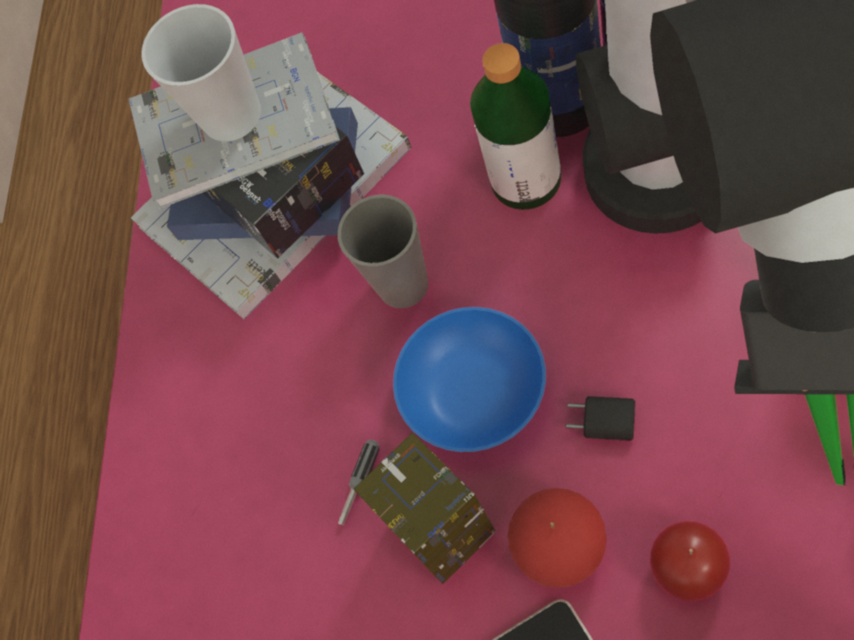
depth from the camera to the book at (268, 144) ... 1.001m.
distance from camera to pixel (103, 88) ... 2.103m.
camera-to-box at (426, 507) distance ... 0.853m.
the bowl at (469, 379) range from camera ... 1.018m.
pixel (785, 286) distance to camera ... 0.563m.
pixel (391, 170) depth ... 1.126m.
